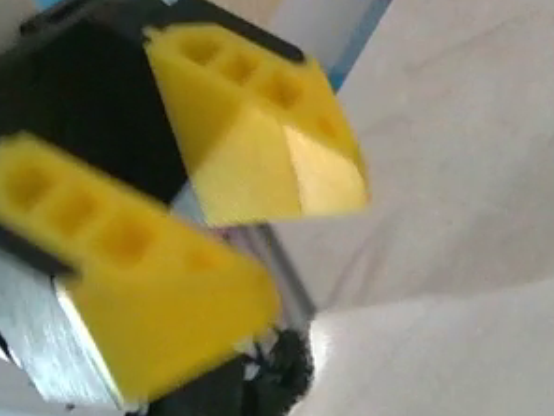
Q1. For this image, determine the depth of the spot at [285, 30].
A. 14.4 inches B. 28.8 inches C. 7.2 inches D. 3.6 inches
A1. B

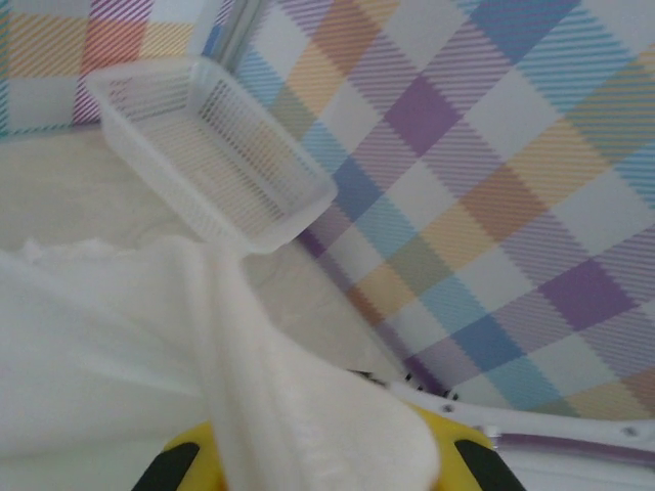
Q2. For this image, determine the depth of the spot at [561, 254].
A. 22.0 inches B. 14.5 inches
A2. A

